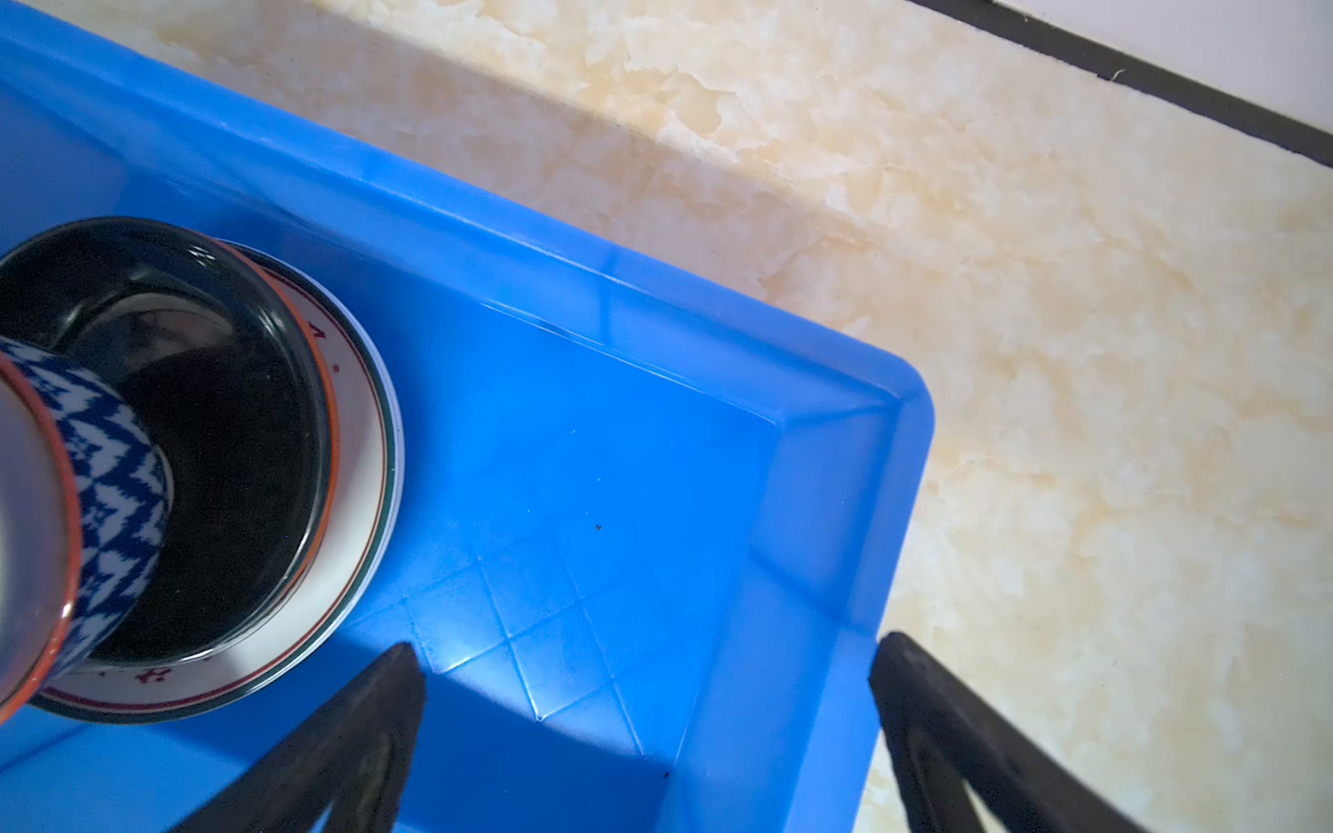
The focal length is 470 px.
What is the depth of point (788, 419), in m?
0.220
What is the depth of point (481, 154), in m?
0.242
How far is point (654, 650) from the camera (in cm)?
21.9
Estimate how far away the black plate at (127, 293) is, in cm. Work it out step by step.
Real span ≈ 14.8 cm
Edge pixels: (121, 218), (239, 631)
Span in the image = √((239 − 121)² + (631 − 218)²) = 430 px
Distance from the camera = focal length × real span / span in the image = 470 × 14.8 / 430 = 16.2 cm
